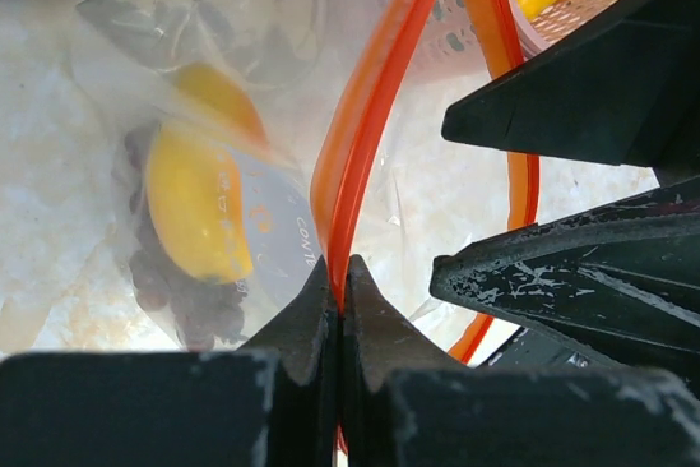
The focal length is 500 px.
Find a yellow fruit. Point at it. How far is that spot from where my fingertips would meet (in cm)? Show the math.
Where the fingertips would meet: at (343, 268), depth ≈ 14.9 cm
Yellow fruit: at (194, 176), depth ≈ 33.5 cm
Forward = object depth - fingertip depth = 33.5 - 14.9 = 18.6 cm
Right of the fingertips ≈ -9.9 cm
Down from the fingertips ≈ -3.7 cm
Straight-line distance = √(forward² + right² + down²) = √(18.6² + (-9.9)² + (-3.7)²) = 21.4 cm
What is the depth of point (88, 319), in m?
0.312
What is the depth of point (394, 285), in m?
0.421
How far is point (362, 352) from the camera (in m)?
0.079
